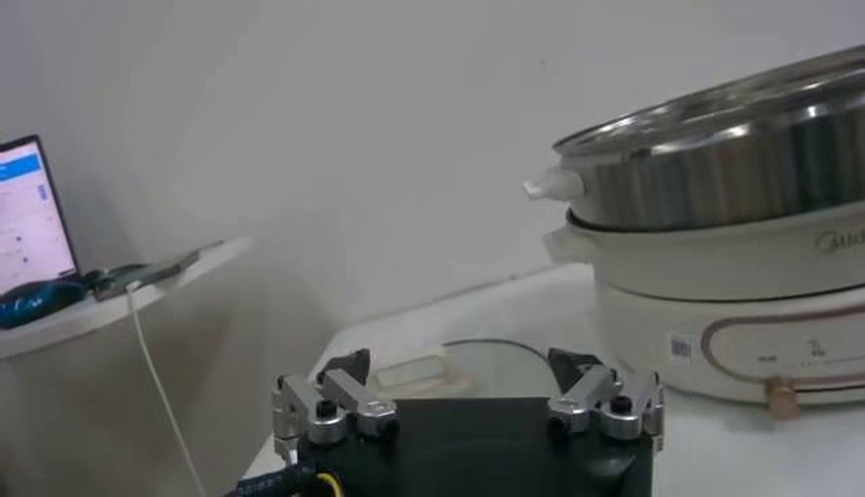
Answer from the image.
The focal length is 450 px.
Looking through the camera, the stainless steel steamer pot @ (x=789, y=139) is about 0.255 m away.
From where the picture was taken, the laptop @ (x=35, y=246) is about 0.717 m away.
